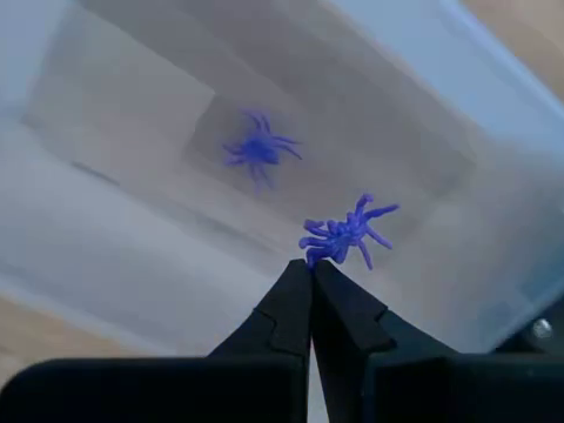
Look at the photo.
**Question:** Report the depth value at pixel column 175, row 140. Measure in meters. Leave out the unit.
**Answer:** 0.156

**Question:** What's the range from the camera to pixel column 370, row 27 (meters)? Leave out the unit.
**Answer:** 0.141

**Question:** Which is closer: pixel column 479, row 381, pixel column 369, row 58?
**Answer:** pixel column 479, row 381

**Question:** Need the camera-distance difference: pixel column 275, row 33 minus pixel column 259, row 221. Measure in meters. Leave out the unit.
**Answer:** -0.036

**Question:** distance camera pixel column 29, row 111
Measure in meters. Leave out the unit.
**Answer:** 0.147

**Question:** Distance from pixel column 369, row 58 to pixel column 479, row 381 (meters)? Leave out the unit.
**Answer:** 0.135

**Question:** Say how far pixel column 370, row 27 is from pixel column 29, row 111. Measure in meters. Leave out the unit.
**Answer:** 0.135

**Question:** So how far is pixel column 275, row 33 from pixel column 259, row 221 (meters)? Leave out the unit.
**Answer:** 0.080

